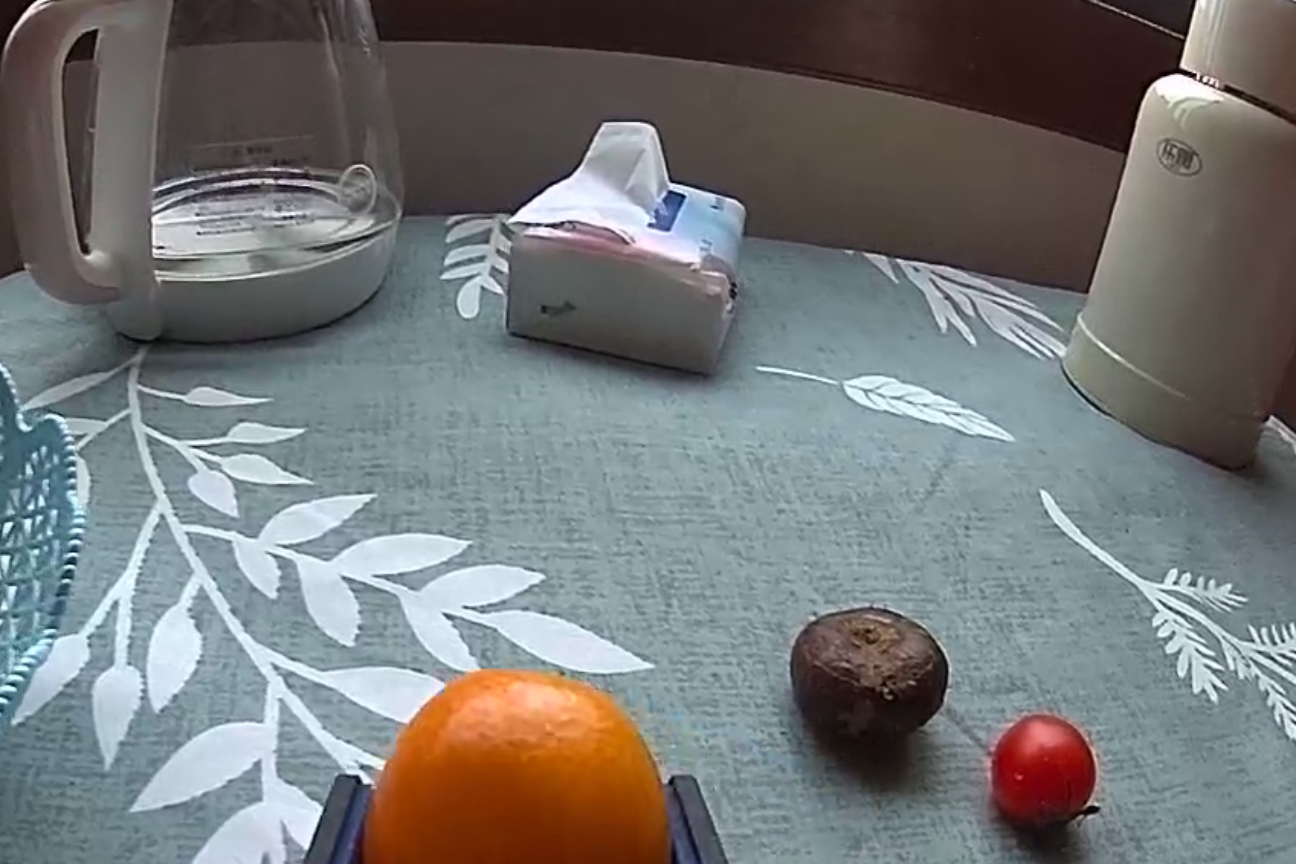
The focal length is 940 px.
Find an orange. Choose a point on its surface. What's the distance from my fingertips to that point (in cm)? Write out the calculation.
Where the fingertips would meet: at (506, 816), depth: about 13.1 cm
Orange: at (513, 840), depth: about 9.6 cm
Forward = object depth - fingertip depth = 9.6 - 13.1 = -3.5 cm
Right of the fingertips: about 0.1 cm
Down from the fingertips: about -0.7 cm
Straight-line distance = sqrt(forward^2 + right^2 + down^2) = sqrt((-3.5)^2 + 0.1^2 + (-0.7)^2) = 3.6 cm
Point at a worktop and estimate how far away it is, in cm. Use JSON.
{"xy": [670, 518], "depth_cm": 28.6}
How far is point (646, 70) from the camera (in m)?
0.548
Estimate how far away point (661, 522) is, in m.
0.284
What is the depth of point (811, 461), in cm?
31.6
